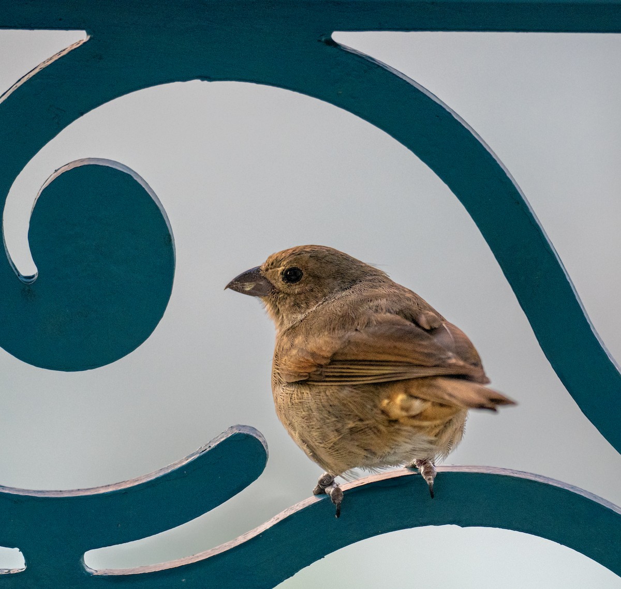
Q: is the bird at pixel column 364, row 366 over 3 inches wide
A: No.
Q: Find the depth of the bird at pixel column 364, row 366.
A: 10.5 inches.
